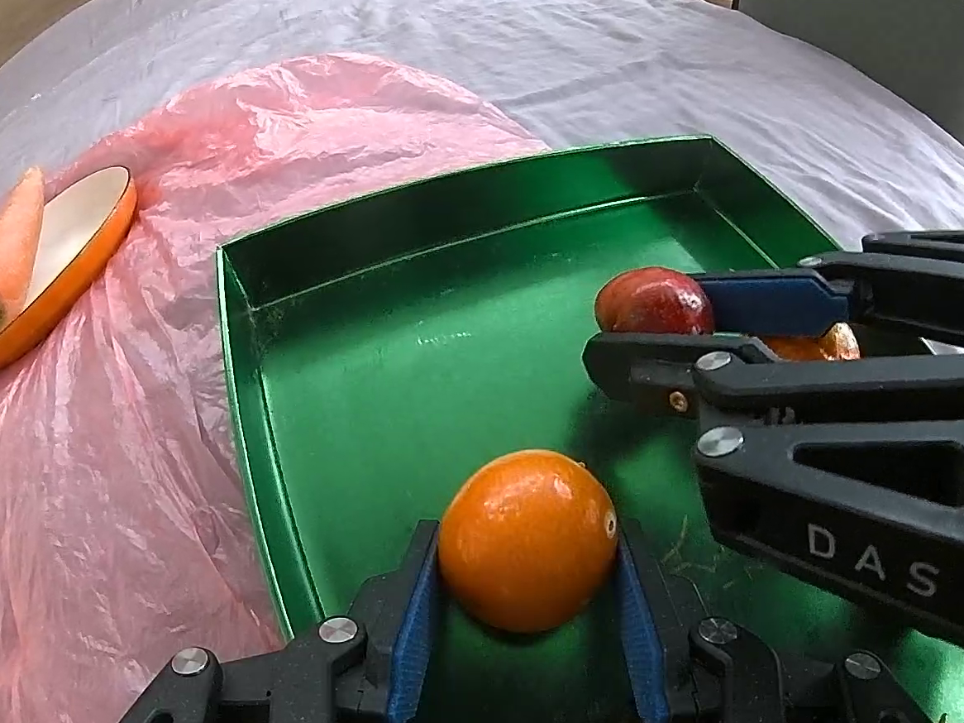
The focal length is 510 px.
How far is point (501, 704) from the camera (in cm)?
10.6
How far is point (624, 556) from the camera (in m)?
0.099
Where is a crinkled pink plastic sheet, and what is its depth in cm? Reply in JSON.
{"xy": [91, 473], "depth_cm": 12.6}
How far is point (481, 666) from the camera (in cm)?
11.1
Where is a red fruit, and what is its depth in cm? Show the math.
Pixel: (651, 298)
Endpoints: (596, 298), (709, 301)
Apparent span = sqrt((709 - 596)^2 + (301 - 298)^2) = 113 px
Physical span: about 3.1 cm
Depth = focal length * physical span / apparent span = 510 * 3.1 / 113 = 14.0 cm
